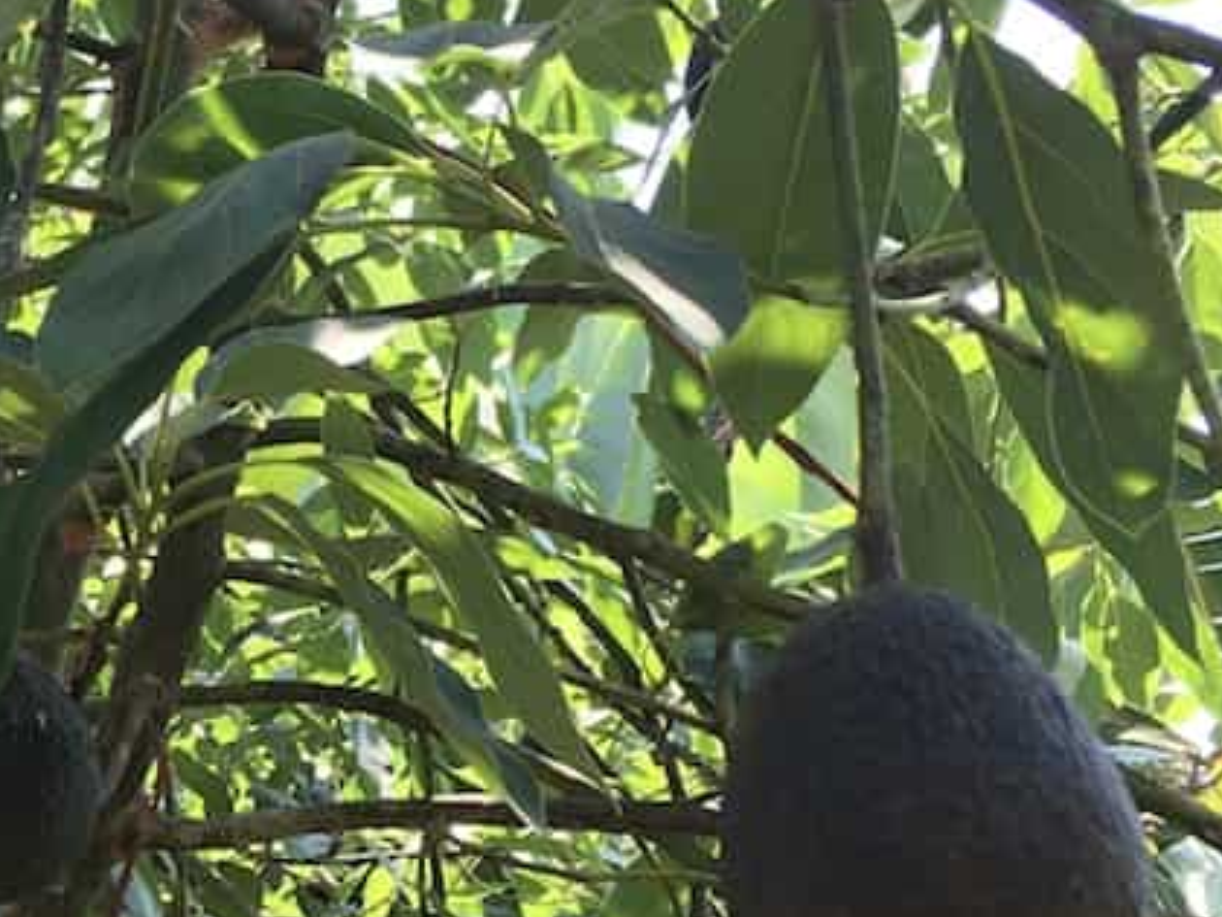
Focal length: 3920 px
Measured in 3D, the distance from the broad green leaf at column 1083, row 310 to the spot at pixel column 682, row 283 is 13.8 cm.
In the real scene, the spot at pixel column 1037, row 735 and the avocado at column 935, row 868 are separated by 3.6 cm, point to point.
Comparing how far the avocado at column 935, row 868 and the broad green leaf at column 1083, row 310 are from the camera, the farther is the broad green leaf.
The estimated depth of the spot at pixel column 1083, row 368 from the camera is 85.7 cm.
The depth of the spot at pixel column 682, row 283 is 76.5 cm.
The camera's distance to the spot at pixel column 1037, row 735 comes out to 73.2 cm.
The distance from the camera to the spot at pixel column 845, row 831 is 72.3 cm.
